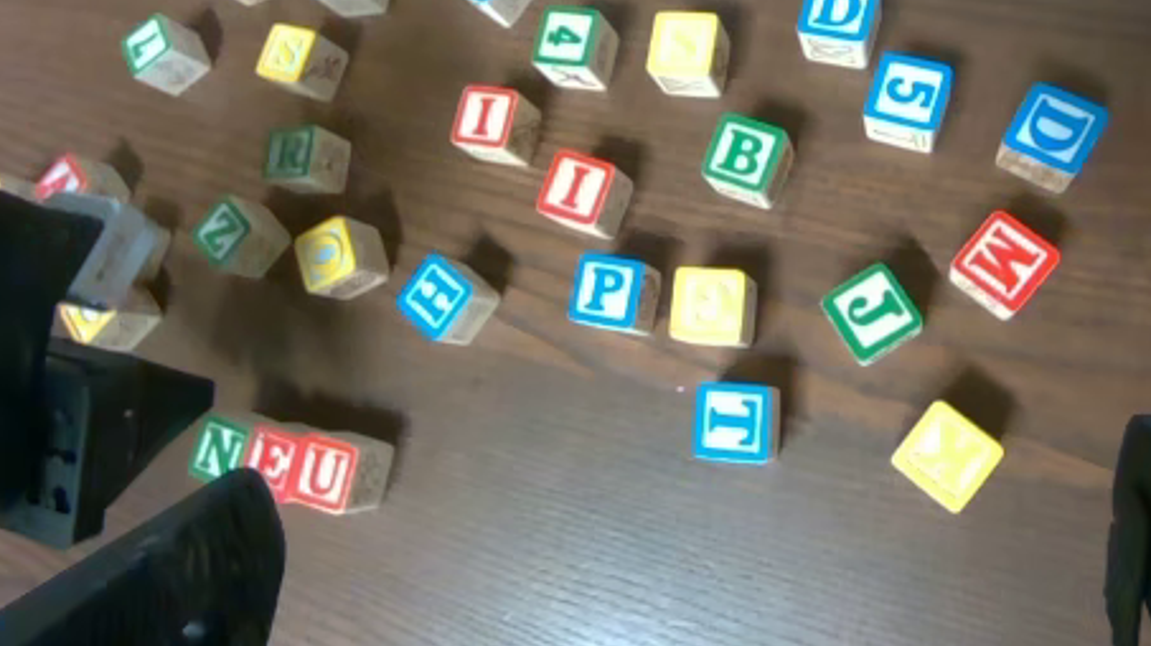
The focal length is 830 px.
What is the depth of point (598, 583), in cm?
36.0
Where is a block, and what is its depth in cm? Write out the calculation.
Location: (1050, 138)
Edge pixels: (1028, 179), (1073, 96)
Apparent size = sqrt((1073 - 1028)**2 + (179 - 96)**2) = 94 px
True size ~ 3.6 cm
Distance = focal length * true size / apparent size = 830 * 3.6 / 94 = 31.8 cm
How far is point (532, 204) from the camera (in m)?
0.413
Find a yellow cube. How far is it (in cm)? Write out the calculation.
Location: (949, 453)
Edge pixels: (923, 488), (972, 423)
Apparent size = sqrt((972 - 923)**2 + (488 - 423)**2) = 81 px
True size ~ 3.0 cm
Distance = focal length * true size / apparent size = 830 * 3.0 / 81 = 30.7 cm
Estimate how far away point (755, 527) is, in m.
0.348
